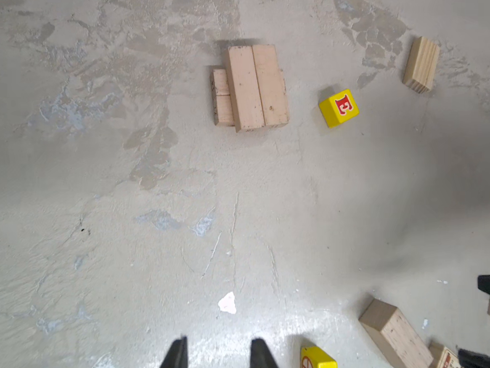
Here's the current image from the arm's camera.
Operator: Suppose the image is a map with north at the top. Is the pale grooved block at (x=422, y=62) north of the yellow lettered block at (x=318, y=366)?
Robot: yes
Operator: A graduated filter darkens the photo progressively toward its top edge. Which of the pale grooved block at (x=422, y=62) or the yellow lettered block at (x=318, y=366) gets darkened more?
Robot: the pale grooved block
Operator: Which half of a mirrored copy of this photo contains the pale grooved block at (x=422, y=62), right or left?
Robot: left
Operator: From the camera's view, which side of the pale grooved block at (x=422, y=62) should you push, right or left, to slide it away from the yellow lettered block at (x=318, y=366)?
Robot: left
